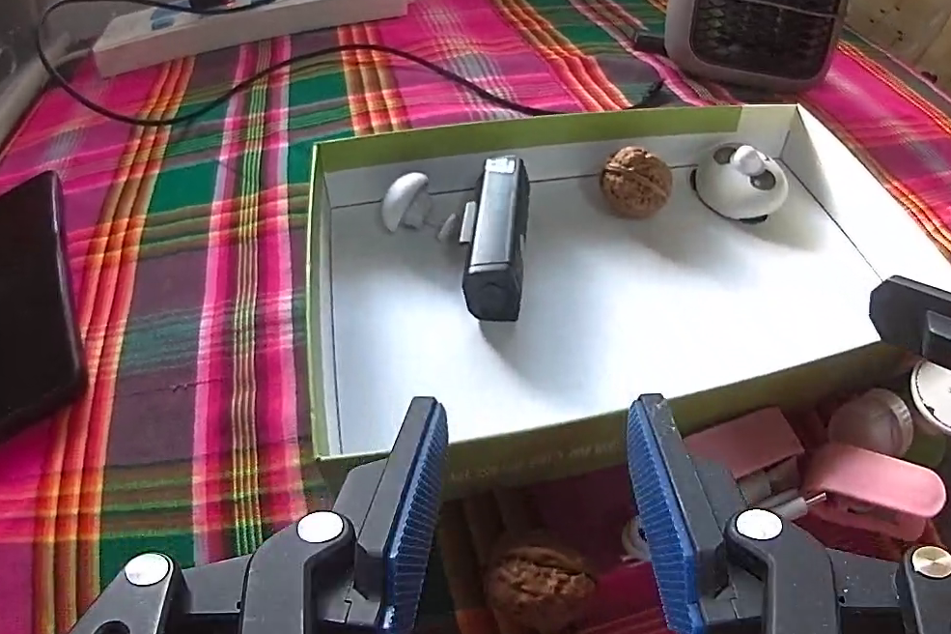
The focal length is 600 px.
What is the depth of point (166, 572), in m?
0.06
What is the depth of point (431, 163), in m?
0.25
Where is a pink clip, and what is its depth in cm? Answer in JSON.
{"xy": [875, 487], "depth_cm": 14.9}
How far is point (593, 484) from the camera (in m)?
0.17
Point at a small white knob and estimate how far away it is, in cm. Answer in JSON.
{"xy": [406, 202], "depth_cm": 22.7}
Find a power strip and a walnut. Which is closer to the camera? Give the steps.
Power strip: at (253, 21), depth: about 37.8 cm
Walnut: at (635, 180), depth: about 24.3 cm
Comparison: 24.3 < 37.8
Closer to the camera: walnut
